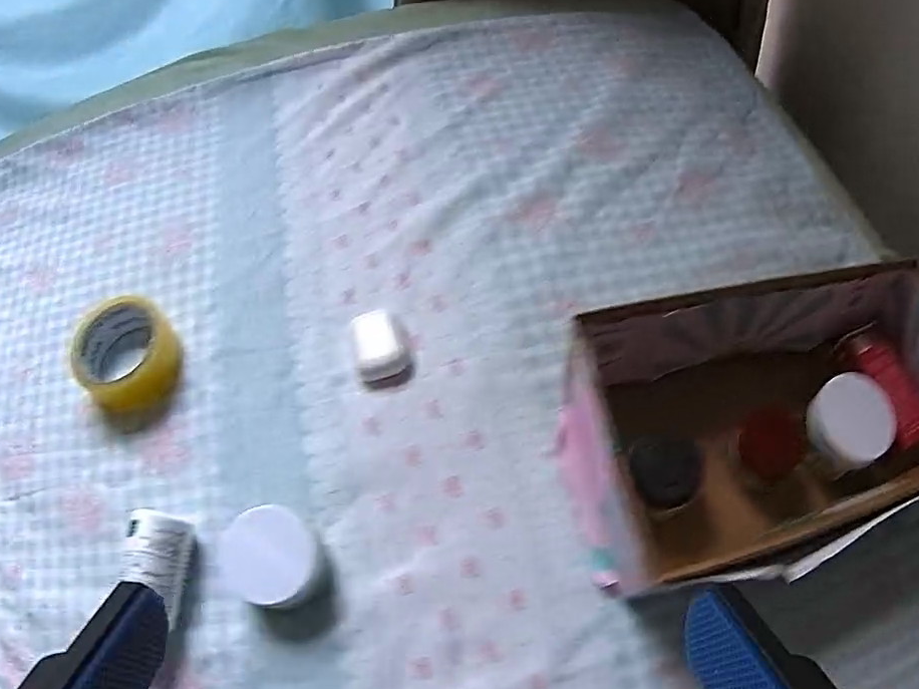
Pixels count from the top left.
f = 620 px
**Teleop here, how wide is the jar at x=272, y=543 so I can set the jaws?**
around 7.8 centimetres

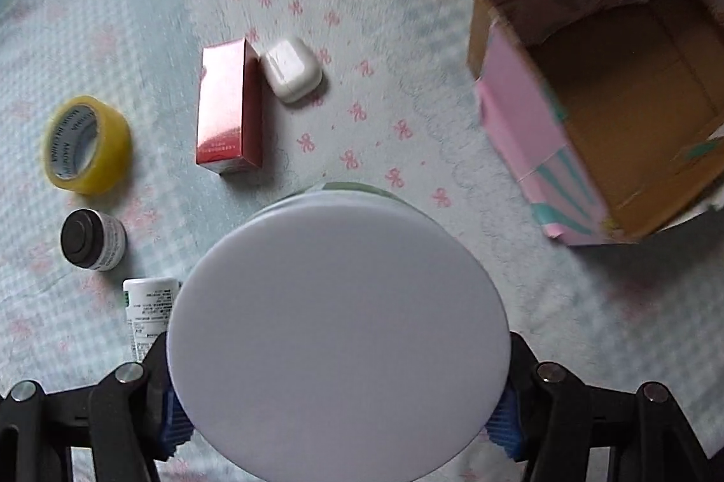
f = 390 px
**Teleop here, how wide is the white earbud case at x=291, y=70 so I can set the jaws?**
around 4.6 centimetres

